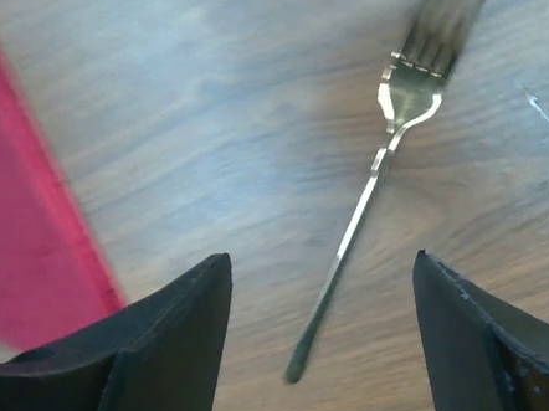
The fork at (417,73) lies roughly 9 cm from the fingertips.
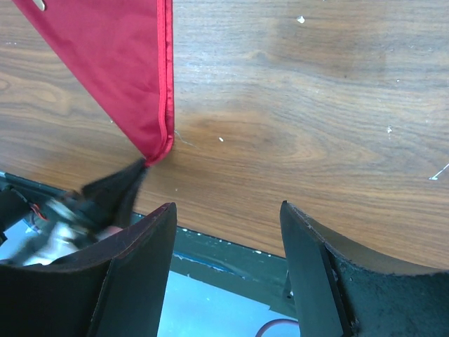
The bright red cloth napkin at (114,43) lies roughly 24 cm from the fingertips.
